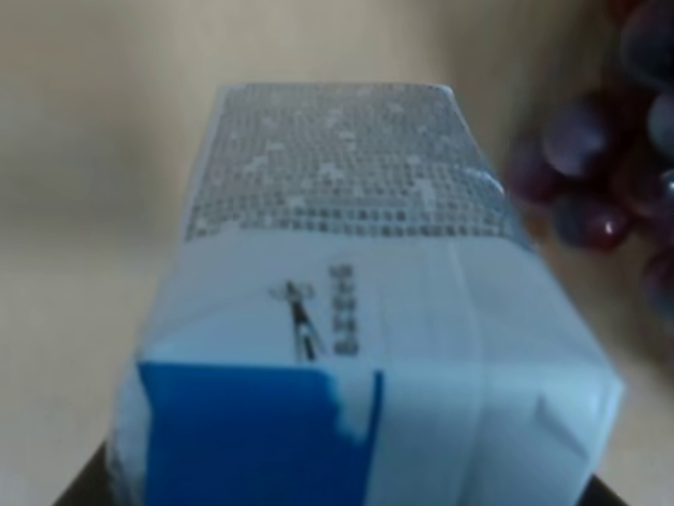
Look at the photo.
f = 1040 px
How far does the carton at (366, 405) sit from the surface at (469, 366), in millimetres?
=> 8 mm.
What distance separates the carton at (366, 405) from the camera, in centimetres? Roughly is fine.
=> 8 cm.
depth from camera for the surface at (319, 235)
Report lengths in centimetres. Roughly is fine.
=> 9 cm.
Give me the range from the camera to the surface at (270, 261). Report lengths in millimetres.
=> 89 mm.
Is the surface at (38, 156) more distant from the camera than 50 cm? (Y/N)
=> N.
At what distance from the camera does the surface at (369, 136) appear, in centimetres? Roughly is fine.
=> 13 cm.
